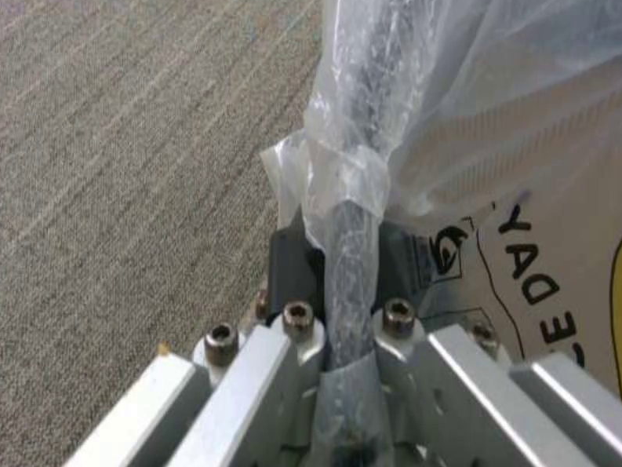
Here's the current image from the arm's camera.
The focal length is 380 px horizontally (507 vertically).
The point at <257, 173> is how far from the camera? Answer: 51.6 centimetres
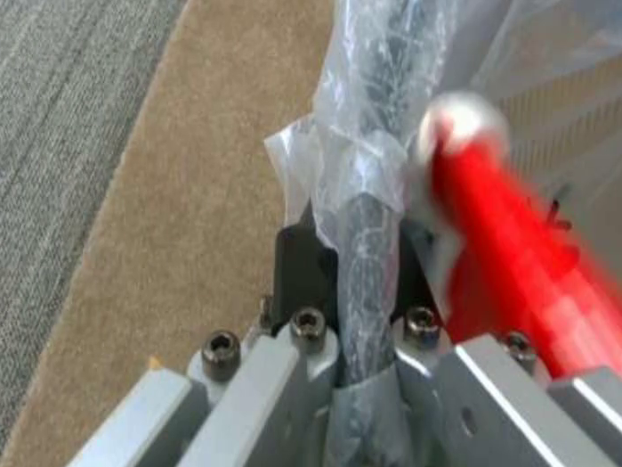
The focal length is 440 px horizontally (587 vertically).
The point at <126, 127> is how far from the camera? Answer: 52.1 centimetres
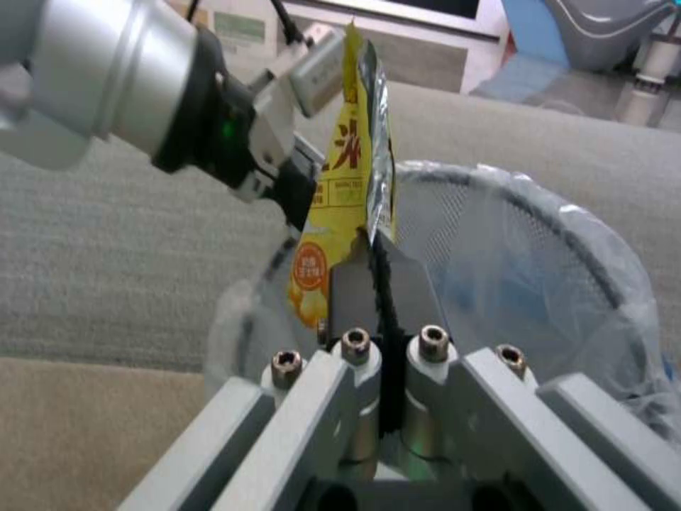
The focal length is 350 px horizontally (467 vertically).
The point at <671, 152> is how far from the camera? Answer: 199.3 centimetres
